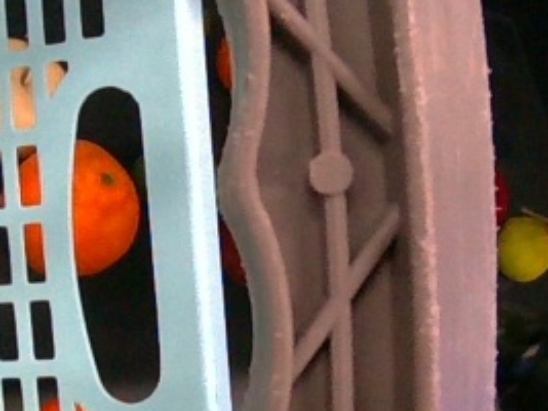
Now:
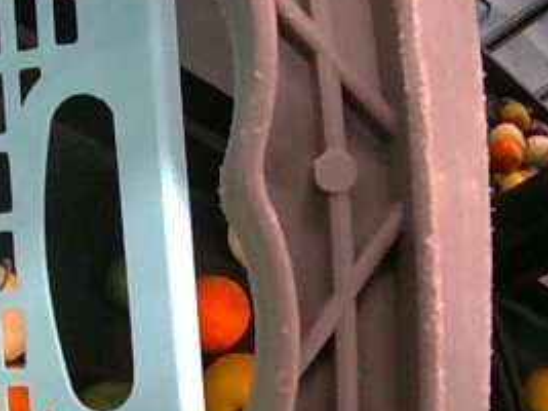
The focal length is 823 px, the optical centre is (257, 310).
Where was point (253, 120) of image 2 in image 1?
moved
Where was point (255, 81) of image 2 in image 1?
moved
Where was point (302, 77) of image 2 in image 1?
moved
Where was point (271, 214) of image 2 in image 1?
moved
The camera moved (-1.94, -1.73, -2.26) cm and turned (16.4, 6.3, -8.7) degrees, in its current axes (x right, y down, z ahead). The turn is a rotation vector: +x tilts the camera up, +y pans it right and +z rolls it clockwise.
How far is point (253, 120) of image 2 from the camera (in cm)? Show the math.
Same point in image 1: it moved, so can't triangulate
Depth ≈ 7.1 cm
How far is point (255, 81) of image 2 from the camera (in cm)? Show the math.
Same point in image 1: it moved, so can't triangulate
Depth ≈ 7.1 cm
